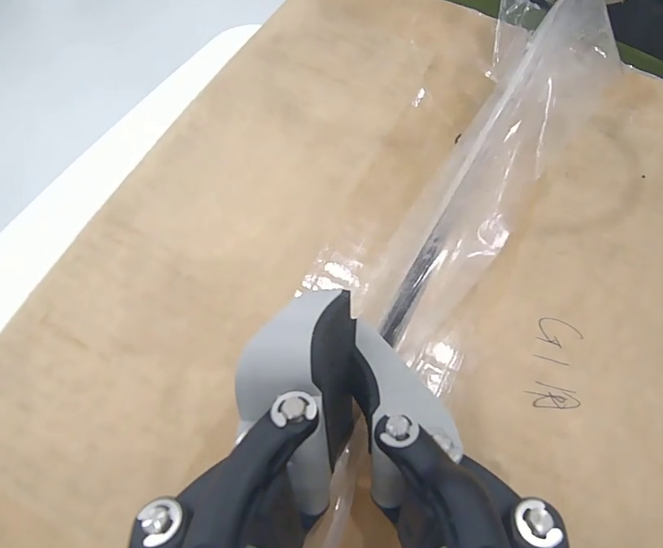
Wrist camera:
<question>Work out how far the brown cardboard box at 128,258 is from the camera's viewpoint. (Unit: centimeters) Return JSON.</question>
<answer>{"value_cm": 14.7}</answer>
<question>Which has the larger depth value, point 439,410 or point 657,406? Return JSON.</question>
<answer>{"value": "point 657,406"}</answer>
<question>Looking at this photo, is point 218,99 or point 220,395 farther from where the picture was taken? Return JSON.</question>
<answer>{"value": "point 218,99"}</answer>
